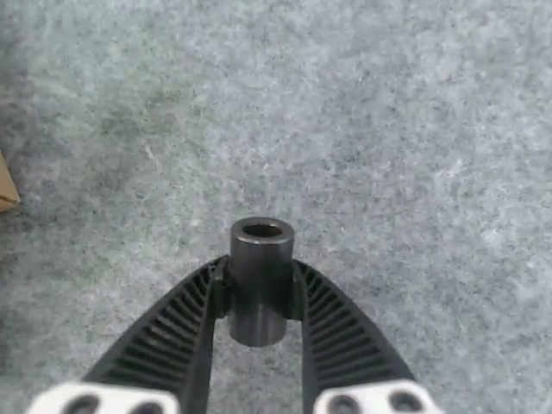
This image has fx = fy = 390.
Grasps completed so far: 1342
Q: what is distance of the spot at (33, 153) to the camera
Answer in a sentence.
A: From where the picture was taken, the spot at (33, 153) is about 15.9 cm away.
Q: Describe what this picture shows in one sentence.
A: A gripper with two black ribbed fingers holds a dark, hollow cylinder above a mottled grey surface, with the corner of something brown at the left edge.
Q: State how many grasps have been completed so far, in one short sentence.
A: 1342 grasps have been completed so far.
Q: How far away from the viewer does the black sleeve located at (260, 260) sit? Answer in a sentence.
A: The black sleeve located at (260, 260) has a depth from the camera of 11.4 cm.
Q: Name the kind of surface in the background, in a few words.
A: A mottled grey surface
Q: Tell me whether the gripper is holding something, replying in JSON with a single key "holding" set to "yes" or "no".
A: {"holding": "yes"}
